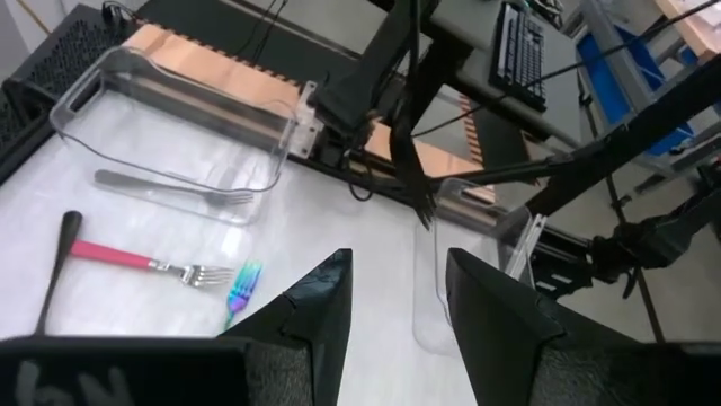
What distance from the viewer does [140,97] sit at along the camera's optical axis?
0.552 m

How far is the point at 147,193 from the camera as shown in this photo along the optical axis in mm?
495

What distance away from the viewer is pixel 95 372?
0.116ft

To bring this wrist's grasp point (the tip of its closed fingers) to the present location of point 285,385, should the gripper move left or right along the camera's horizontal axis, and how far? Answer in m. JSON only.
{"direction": "left", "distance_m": 0.020}

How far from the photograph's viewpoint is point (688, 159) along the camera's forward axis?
224.9cm

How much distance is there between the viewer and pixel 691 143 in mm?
2251

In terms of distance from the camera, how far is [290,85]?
710 millimetres

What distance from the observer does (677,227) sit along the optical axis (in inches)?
24.92

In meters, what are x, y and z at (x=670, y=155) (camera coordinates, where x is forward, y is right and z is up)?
(2.259, 1.923, 0.322)

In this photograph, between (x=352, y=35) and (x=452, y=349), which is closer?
(x=452, y=349)

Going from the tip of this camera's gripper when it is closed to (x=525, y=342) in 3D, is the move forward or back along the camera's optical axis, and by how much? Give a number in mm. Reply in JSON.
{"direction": "back", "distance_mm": 47}

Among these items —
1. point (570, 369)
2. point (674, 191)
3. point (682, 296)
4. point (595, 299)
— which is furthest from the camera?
point (674, 191)

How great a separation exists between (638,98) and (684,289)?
4.306ft

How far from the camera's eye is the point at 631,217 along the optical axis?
8.538 ft

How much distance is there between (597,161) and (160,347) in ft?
2.018

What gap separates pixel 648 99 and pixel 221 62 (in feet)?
7.052

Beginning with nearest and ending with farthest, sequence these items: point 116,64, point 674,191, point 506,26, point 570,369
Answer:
point 570,369
point 116,64
point 506,26
point 674,191

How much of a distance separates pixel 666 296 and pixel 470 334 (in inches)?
112.67

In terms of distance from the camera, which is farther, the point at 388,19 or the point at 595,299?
the point at 595,299

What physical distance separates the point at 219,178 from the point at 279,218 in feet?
0.358

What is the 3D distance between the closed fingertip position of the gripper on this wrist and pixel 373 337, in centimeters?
42.7

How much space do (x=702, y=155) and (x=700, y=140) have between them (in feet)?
0.696

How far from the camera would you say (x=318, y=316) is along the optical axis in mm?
67

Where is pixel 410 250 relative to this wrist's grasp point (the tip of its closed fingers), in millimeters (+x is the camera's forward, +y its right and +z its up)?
(499, 68, -55)

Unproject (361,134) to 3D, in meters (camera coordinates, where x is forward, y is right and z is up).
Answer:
(0.577, -0.004, 0.113)

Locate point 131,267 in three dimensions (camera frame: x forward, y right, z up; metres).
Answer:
(0.439, -0.281, -0.074)

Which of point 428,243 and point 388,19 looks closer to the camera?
point 388,19
